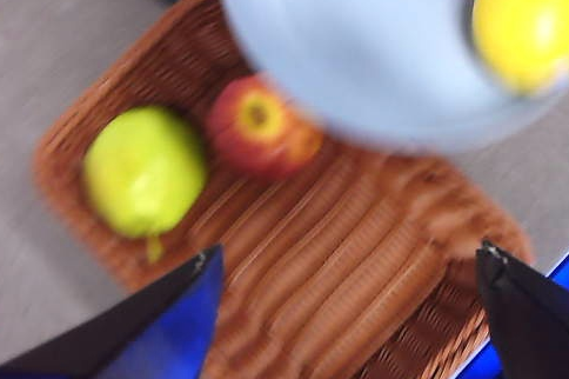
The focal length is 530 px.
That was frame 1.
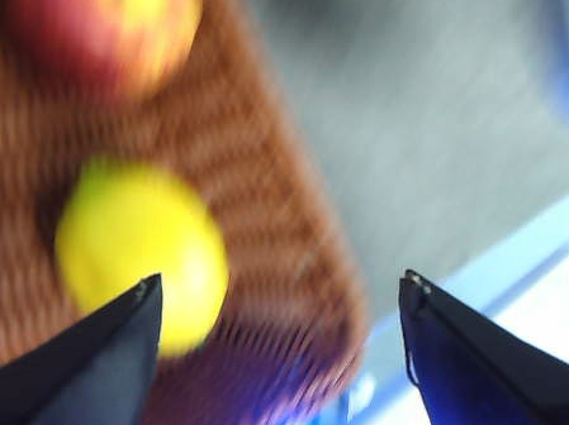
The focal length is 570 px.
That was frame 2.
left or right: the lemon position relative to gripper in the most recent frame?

left

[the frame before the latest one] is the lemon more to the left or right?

right

